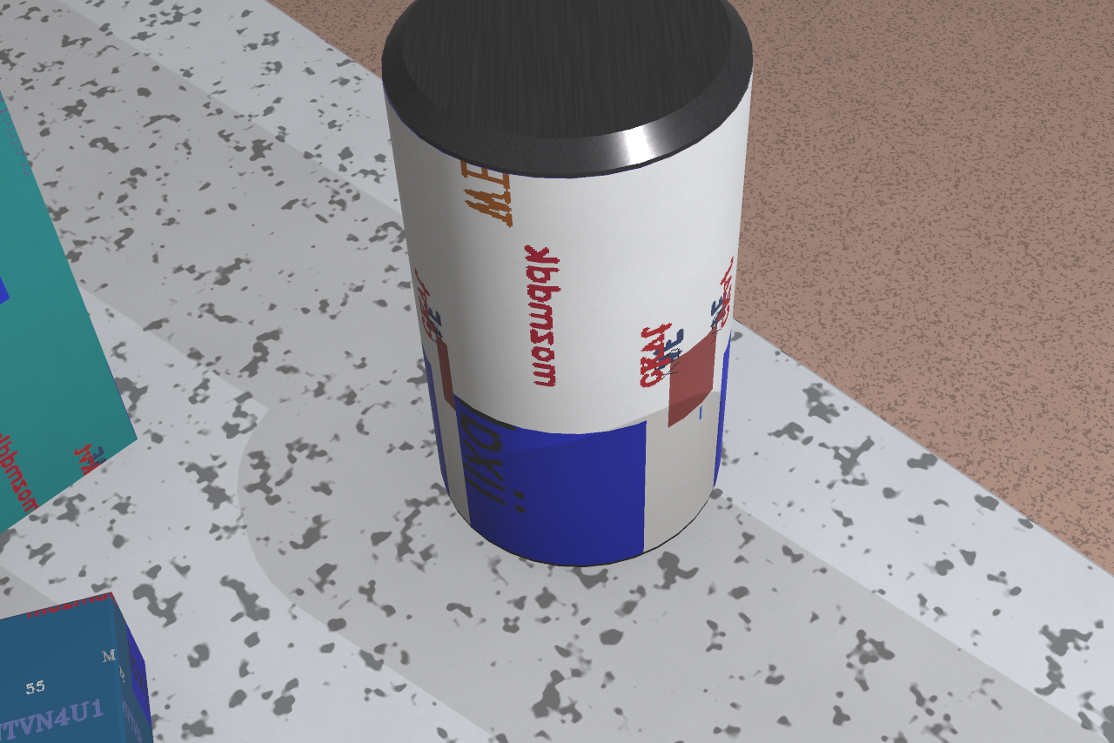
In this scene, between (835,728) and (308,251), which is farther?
(308,251)

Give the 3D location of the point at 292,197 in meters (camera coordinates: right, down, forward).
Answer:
(-0.075, -0.049, 0.414)

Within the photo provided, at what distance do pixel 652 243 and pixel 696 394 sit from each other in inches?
2.01

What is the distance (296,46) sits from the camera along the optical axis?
0.462 m

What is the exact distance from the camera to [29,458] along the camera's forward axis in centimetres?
33.2

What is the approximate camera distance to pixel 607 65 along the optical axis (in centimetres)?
25.0

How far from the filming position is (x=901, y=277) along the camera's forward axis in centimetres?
123.2

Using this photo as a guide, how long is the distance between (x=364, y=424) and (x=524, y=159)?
0.135 m

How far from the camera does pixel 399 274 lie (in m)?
0.392

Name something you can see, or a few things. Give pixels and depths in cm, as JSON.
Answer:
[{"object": "can", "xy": [573, 257], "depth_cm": 25.2}]

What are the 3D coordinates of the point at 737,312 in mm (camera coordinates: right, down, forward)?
(150, -49, 1211)

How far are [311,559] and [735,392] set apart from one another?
0.363 ft

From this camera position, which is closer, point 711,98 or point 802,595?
point 711,98

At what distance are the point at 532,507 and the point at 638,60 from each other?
10.3 centimetres

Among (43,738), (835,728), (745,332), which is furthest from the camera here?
(745,332)

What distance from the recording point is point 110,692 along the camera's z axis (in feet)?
0.912

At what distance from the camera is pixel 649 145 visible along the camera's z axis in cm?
23.9

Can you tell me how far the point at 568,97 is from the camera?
0.802 feet
